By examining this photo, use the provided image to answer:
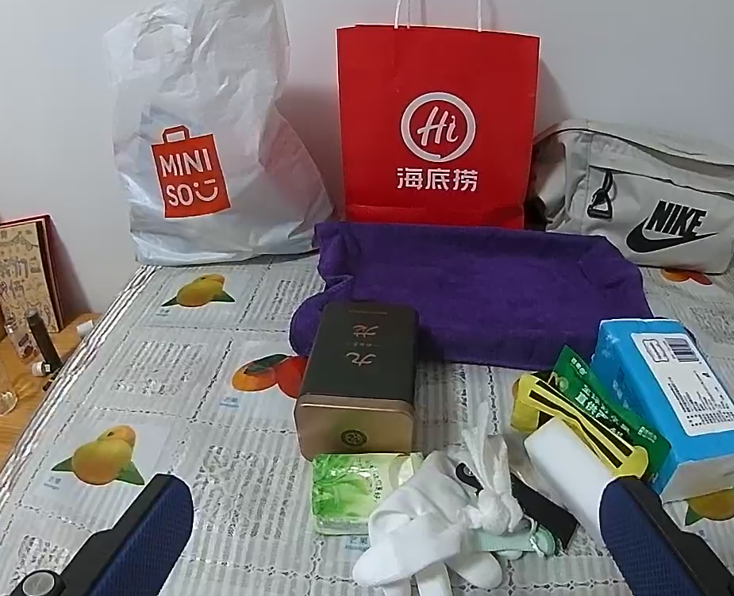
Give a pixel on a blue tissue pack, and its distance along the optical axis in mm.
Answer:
(676, 398), 303 mm

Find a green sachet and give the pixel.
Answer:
(611, 417)

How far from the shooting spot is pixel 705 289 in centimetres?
54.2

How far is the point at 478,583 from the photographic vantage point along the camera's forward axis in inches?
10.09

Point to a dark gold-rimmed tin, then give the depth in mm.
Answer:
(356, 377), 332 mm

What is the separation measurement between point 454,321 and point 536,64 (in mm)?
309

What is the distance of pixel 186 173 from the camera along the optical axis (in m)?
0.494

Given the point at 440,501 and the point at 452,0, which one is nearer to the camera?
the point at 440,501

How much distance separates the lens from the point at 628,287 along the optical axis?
18.98 inches

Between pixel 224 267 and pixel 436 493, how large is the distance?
0.412 meters

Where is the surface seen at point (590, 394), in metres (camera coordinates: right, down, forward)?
(0.166, 0.070, 0.329)

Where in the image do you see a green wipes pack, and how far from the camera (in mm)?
(353,488), 297 mm

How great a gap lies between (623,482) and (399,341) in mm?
271

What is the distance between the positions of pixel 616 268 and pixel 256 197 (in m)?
0.414

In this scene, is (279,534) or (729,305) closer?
(279,534)

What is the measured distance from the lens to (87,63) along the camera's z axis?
1.991ft

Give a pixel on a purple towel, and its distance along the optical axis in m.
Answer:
(468,287), 0.531 m

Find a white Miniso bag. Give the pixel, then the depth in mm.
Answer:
(206, 129), 468 mm

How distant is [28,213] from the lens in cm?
74.1

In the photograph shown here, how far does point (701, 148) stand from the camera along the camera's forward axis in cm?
55.1

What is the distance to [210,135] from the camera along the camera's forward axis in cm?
47.1

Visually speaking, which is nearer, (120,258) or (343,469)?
(343,469)

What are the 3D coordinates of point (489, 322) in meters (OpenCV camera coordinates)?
(0.123, 0.024, 0.476)
